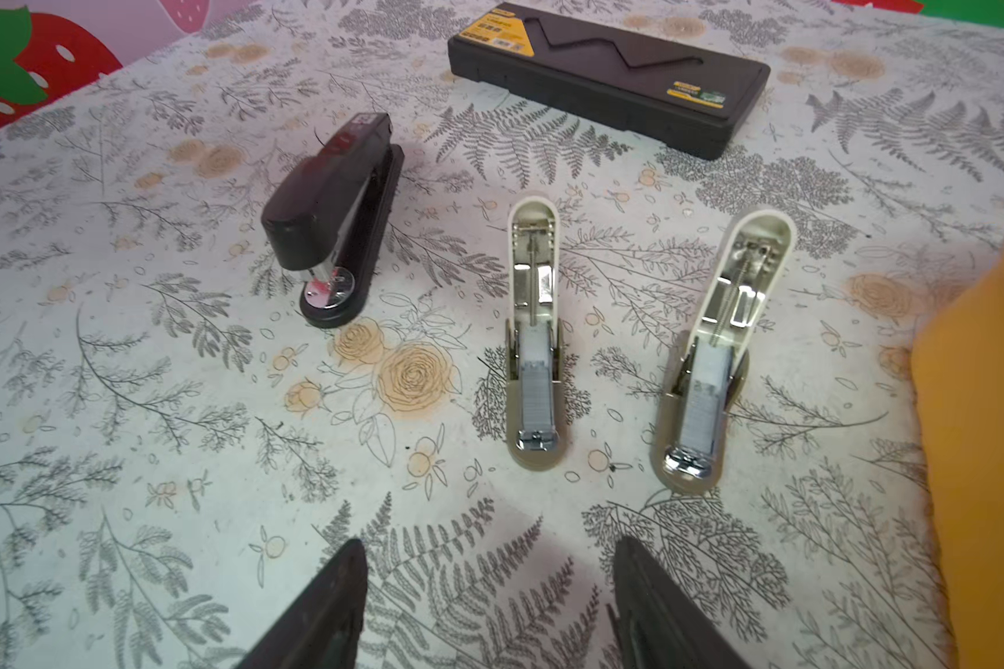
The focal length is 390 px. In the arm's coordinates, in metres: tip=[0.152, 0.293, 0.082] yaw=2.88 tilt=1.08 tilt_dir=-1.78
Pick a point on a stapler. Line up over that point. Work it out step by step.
Stapler: at (325, 213)
Spot straight below the gripper: (503, 587)
Offset right in the image ≈ -0.082 m
Offset up in the image ≈ 0.148 m
Image right, in the arm's axes = (cos(yaw), sin(yaw)) = (cos(2.88), sin(2.88)) = (-0.966, 0.259)
Image up, in the arm's axes = (-sin(yaw), cos(yaw)) = (-0.259, -0.966)
Move = offset right × image right + offset up × image up = -0.082 × (-0.966, 0.259) + 0.148 × (-0.259, -0.966) = (0.041, -0.164) m
New position = tip + move = (0.152, 0.293) + (0.041, -0.164) = (0.193, 0.129) m
Distance to move = √(0.041² + (-0.164)²) = 0.169 m
Lined up before the move (within 0.02 m)? 0.169 ≥ 0.02, so no
